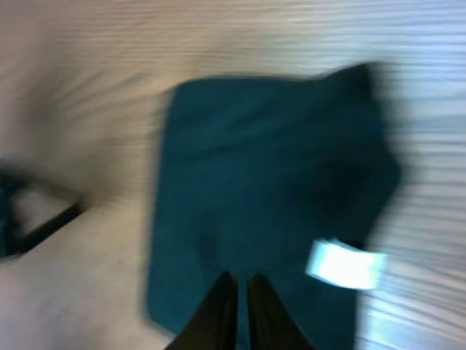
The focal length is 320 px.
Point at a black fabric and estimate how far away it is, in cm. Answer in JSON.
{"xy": [279, 178], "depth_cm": 24.4}
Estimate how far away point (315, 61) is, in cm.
21.8
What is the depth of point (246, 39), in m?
0.232
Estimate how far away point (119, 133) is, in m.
0.292
